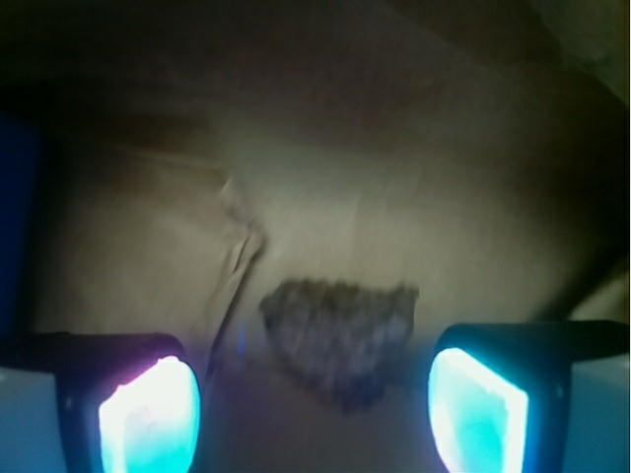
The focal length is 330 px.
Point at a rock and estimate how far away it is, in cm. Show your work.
Location: (338, 332)
Edges: (271, 341), (401, 350)
Apparent size = √((401 - 271)² + (350 - 341)²) = 130 px
Actual size ≈ 4.2 cm
Depth = focal length × actual size / apparent size = 330 × 4.2 / 130 = 10.7 cm
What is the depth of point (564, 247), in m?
0.11
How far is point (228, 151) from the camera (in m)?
0.10
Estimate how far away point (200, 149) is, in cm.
10.2
